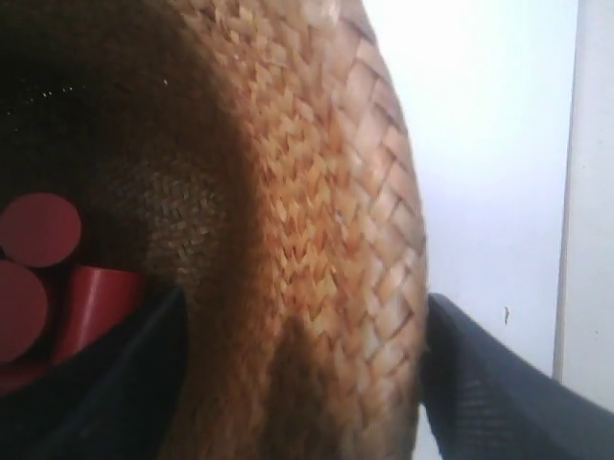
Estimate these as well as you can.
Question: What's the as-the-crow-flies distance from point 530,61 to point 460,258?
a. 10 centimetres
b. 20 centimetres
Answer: b. 20 centimetres

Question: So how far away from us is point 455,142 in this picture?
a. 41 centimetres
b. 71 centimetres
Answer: a. 41 centimetres

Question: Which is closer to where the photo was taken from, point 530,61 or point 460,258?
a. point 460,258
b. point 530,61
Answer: a. point 460,258

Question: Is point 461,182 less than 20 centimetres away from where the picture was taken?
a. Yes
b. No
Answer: b. No

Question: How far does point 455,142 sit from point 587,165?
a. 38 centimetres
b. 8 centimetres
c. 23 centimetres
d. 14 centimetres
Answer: d. 14 centimetres

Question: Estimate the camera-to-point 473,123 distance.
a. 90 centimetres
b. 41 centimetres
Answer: b. 41 centimetres

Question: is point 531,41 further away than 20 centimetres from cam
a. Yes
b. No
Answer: a. Yes

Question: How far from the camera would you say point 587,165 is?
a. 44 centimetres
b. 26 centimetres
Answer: a. 44 centimetres

